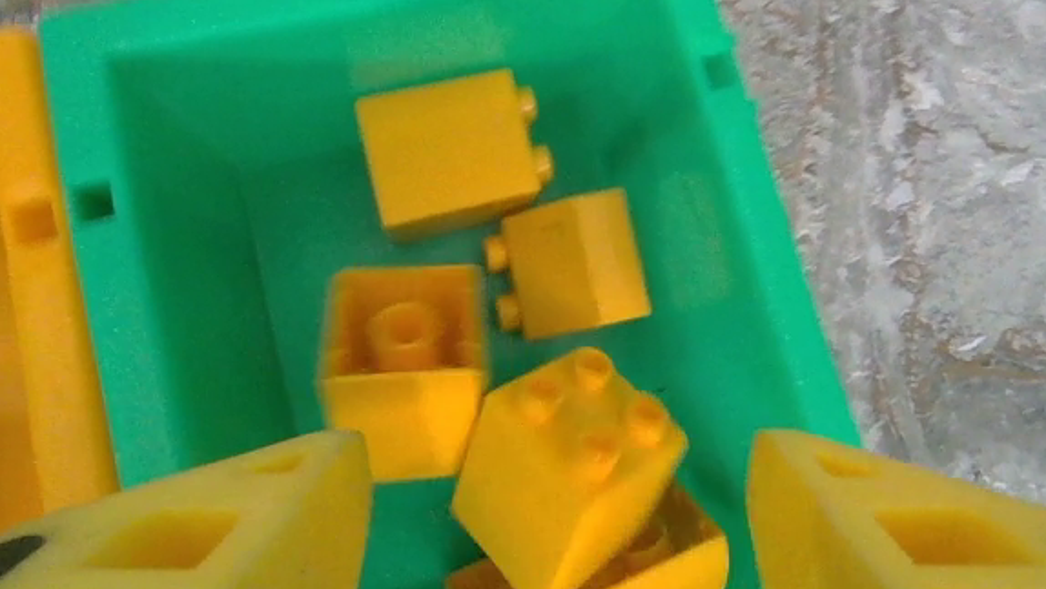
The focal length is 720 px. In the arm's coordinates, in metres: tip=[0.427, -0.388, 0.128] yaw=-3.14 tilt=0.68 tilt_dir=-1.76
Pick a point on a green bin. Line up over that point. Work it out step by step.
Green bin: pixel (157, 73)
Spot straight below the gripper: (518, 432)
Error right in the image: about -0.069 m
Error up in the image: about 0.064 m
Image right, in the arm's axes = (cos(yaw), sin(yaw)) = (cos(-3.14), sin(-3.14)) = (-1.000, -0.002)
Image up, in the arm's axes = (-sin(yaw), cos(yaw)) = (0.002, -1.000)
Move = error right * image right + error up * image up = -0.069 * (-1.000, -0.002) + 0.064 * (0.002, -1.000) = (0.069, -0.064) m
Target = tip + move = (0.427, -0.388) + (0.069, -0.064) = (0.496, -0.452) m
Distance to move = sqrt(0.069^2 + (-0.064)^2) = 0.094 m
Lined up before the move (within 0.02 m)? 0.094 >= 0.02, so no
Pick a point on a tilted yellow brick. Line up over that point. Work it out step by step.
Tilted yellow brick: pixel (567, 475)
Spot straight below the gripper: (518, 432)
Error right in the image: about 0.009 m
Error up in the image: about -0.008 m
Image right, in the arm's axes = (cos(yaw), sin(yaw)) = (cos(-3.14), sin(-3.14)) = (-1.000, -0.002)
Image up, in the arm's axes = (-sin(yaw), cos(yaw)) = (0.002, -1.000)
Move = error right * image right + error up * image up = 0.009 * (-1.000, -0.002) + (-0.008) * (0.002, -1.000) = (-0.009, 0.008) m
Target = tip + move = (0.427, -0.388) + (-0.009, 0.008) = (0.418, -0.380) m
Distance to move = sqrt((-0.009)^2 + 0.008^2) = 0.012 m
Lined up before the move (within 0.02 m)? 0.012 < 0.02, so yes
